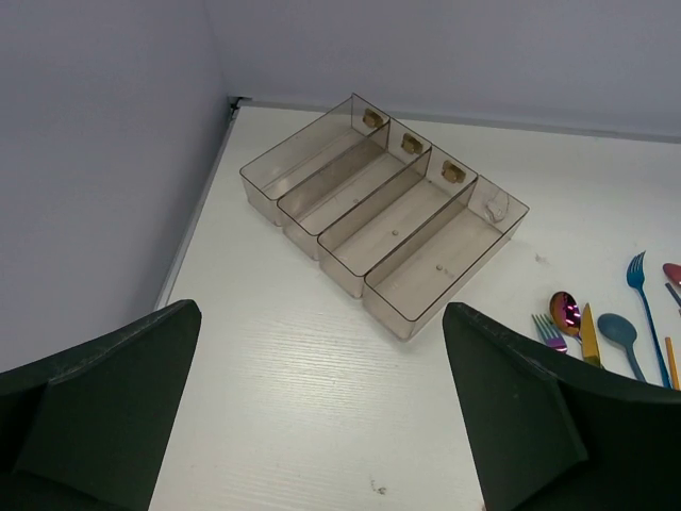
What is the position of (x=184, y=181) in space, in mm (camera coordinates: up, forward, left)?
(119, 613, 224)

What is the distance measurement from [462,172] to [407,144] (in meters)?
0.097

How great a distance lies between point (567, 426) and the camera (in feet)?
0.231

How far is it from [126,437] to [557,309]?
500 millimetres

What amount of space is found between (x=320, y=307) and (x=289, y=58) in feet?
1.364

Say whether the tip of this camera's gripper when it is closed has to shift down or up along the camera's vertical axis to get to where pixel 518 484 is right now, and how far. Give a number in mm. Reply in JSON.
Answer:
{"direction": "down", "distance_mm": 32}

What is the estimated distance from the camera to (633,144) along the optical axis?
2.166 feet

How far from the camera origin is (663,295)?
519 millimetres

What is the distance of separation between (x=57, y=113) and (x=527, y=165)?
608 millimetres

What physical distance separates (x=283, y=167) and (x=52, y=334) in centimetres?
37.9

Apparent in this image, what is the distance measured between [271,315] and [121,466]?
41.8cm

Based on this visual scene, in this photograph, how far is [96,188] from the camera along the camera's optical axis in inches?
16.59

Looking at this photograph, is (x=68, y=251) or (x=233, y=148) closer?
(x=68, y=251)

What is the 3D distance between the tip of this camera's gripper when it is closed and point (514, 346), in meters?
0.070

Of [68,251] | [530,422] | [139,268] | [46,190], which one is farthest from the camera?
[139,268]

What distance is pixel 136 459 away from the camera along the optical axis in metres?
0.105

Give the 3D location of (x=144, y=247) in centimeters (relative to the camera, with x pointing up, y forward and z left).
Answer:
(1.9, 52.8, 24.5)

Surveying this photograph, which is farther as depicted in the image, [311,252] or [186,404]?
[311,252]

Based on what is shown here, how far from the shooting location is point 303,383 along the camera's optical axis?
1.541 feet

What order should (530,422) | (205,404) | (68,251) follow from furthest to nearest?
1. (205,404)
2. (68,251)
3. (530,422)

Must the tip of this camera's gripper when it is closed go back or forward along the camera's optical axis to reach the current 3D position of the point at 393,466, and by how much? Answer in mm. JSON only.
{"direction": "forward", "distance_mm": 273}

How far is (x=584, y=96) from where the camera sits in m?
0.651

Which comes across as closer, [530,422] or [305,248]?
[530,422]

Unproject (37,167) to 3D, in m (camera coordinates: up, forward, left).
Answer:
(0.079, 0.345, 0.250)

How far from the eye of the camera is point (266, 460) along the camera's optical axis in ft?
1.406

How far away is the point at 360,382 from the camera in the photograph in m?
0.469

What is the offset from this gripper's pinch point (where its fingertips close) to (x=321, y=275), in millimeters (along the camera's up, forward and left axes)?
(0, 394, 13)
